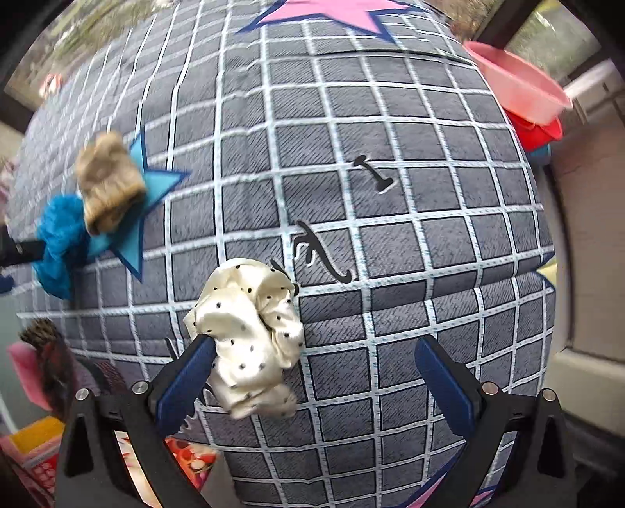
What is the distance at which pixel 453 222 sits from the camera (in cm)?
14.3

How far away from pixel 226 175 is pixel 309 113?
73 mm

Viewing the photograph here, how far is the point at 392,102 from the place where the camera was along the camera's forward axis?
0.148m

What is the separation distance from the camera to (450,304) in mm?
144

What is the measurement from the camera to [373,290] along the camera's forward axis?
0.462 ft

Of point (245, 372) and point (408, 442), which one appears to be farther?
point (408, 442)

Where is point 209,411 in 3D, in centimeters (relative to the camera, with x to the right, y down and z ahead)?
(-7.6, 10.4, 13.9)

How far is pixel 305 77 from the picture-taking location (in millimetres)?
148

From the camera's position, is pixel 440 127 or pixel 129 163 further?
pixel 440 127

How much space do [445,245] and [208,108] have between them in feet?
0.669

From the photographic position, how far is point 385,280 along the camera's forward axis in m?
0.141

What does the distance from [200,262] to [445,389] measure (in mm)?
150

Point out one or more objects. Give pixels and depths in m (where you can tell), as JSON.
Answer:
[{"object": "cream polka-dot scrunchie", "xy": [250, 332], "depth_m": 0.108}, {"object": "sock", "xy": [109, 180]}, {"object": "pink basin", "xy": [516, 82]}, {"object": "blue cloth", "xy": [59, 242]}]

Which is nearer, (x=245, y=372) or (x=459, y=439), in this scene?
(x=245, y=372)

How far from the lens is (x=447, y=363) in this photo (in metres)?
0.081

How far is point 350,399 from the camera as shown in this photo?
141mm

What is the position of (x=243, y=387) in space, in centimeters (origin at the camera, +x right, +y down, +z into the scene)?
(-3.4, 5.8, 10.3)

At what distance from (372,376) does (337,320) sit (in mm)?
45
